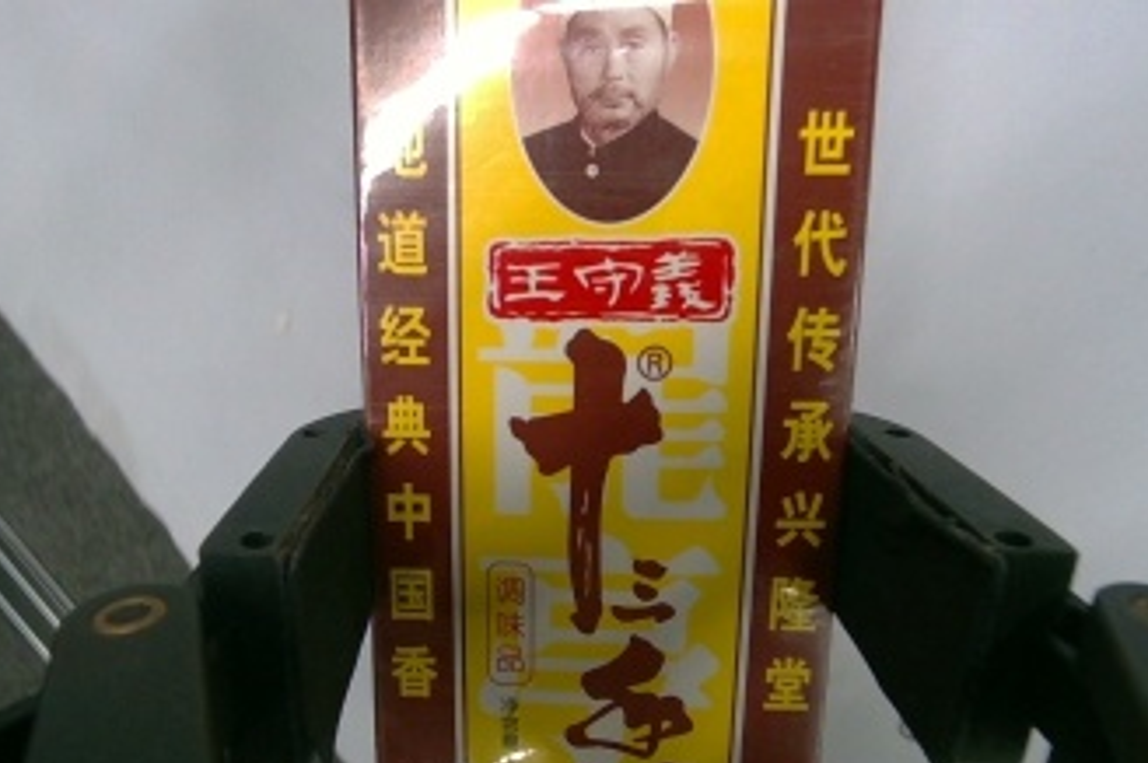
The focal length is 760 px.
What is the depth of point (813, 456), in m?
0.081
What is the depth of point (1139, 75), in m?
0.112
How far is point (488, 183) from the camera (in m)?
0.079
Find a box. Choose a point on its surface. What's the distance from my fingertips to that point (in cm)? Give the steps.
Where the fingertips would meet: pixel (583, 470), depth ≈ 11.4 cm
Box: pixel (614, 148), depth ≈ 7.7 cm
Forward = object depth − fingertip depth = 7.7 − 11.4 = -3.7 cm
Right of the fingertips ≈ 0.0 cm
Down from the fingertips ≈ -3.5 cm
Distance = √(forward² + right² + down²) = √((-3.7)² + 0.0² + (-3.5)²) = 5.1 cm
